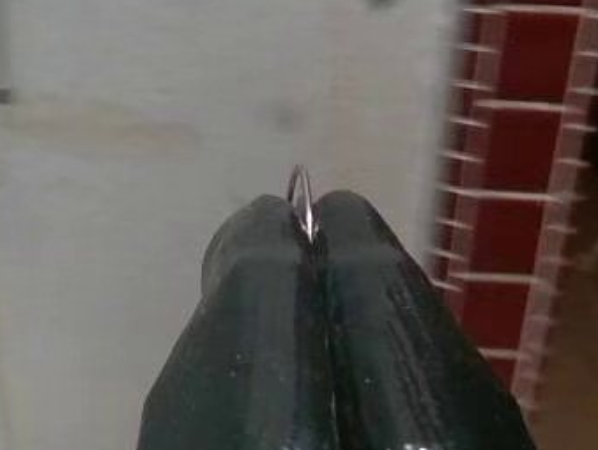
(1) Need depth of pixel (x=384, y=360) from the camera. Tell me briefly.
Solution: Approximately 6.4 cm.
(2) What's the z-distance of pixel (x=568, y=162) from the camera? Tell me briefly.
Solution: Pixel (x=568, y=162) sits about 39.9 cm away.
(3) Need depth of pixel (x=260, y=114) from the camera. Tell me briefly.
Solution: About 41.0 cm from the camera.
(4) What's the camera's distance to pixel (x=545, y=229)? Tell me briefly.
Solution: It's roughly 41.6 cm from the lens.
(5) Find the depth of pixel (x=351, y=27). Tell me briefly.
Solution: It's 38.5 cm away.
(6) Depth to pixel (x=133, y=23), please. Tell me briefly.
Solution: About 39.2 cm.
